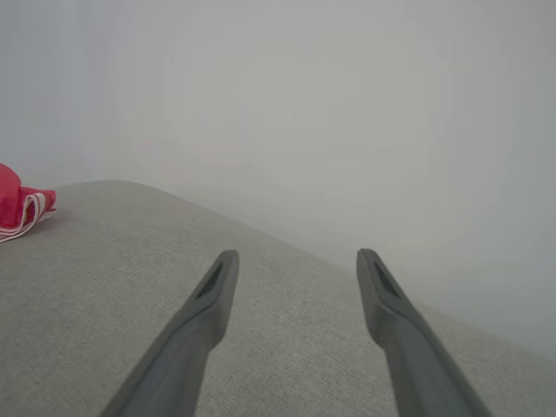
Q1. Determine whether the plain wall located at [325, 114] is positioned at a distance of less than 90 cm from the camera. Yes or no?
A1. yes

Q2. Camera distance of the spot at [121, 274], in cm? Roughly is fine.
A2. 32 cm

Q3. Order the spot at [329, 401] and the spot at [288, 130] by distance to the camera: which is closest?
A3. the spot at [329, 401]

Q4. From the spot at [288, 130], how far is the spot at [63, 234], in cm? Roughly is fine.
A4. 36 cm

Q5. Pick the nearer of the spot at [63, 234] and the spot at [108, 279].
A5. the spot at [108, 279]

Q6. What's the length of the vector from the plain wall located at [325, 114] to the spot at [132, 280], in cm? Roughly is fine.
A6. 35 cm

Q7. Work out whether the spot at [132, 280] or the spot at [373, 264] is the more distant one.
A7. the spot at [132, 280]

